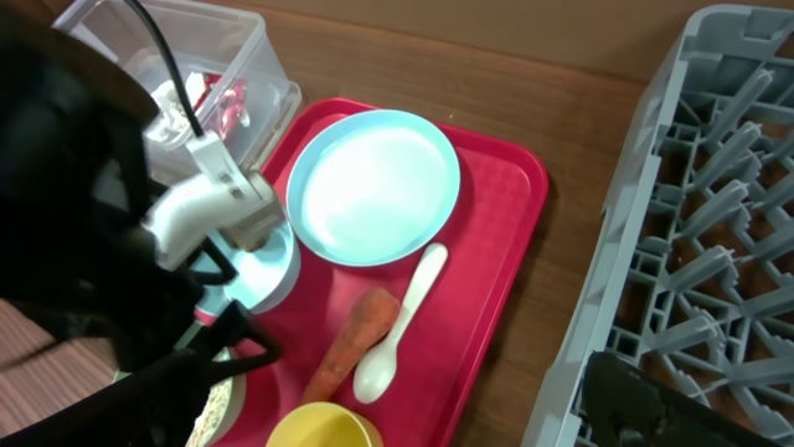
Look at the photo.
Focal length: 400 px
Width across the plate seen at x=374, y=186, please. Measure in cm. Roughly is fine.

Approximately 18 cm.

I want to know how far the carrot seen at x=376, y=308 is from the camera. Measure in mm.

Approximately 341 mm.

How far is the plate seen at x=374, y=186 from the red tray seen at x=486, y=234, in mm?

Approximately 129 mm.

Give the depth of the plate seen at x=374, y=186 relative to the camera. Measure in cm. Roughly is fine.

Approximately 43 cm.

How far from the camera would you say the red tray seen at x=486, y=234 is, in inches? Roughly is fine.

Approximately 15 in.

